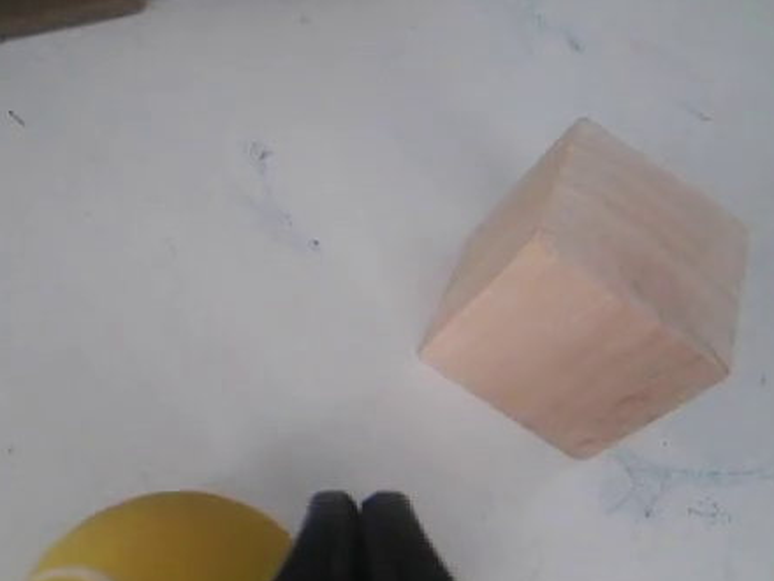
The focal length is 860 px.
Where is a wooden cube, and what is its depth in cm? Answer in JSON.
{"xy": [588, 316], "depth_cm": 21.6}
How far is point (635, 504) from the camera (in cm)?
26.0
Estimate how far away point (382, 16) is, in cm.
33.7
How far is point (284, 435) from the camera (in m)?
0.224
